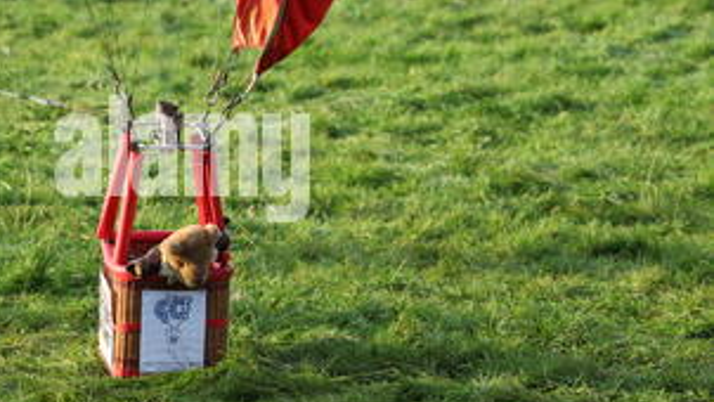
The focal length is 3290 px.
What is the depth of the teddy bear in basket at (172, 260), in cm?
1060.9
